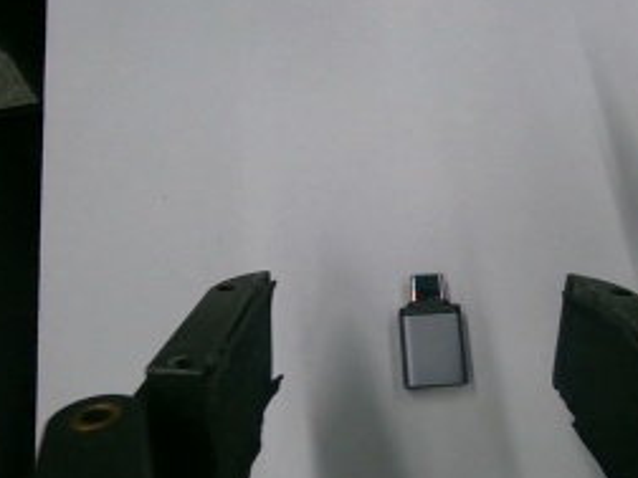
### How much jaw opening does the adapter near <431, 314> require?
1.4 cm.

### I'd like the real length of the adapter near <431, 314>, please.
2.6 cm.

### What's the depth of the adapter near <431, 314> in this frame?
12.6 cm.

